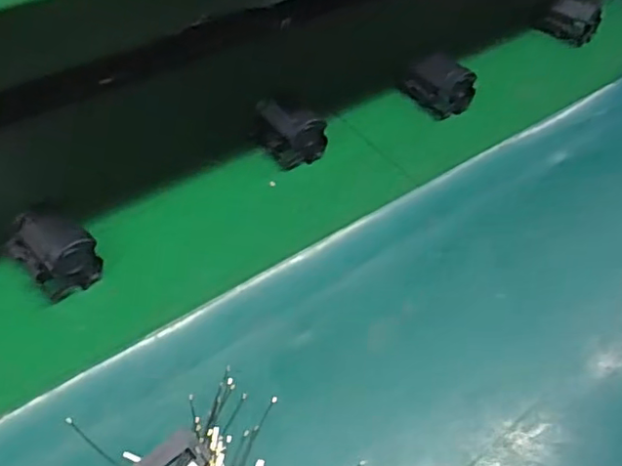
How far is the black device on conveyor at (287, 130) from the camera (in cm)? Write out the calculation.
Edges: (258, 134), (326, 134)
Real span ~ 6.5 cm
Apparent span = 326 - 258 = 68 px
Focal length ~ 590 px
Depth = focal length * real span / apparent span = 590 * 6.5 / 68 = 56.4 cm
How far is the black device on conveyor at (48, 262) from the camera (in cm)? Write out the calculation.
Edges: (23, 213), (89, 288)
Real span ~ 7.8 cm
Apparent span = sqrt((89 - 23)**2 + (288 - 213)**2) = 100 px
Depth = focal length * real span / apparent span = 590 * 7.8 / 100 = 46.0 cm
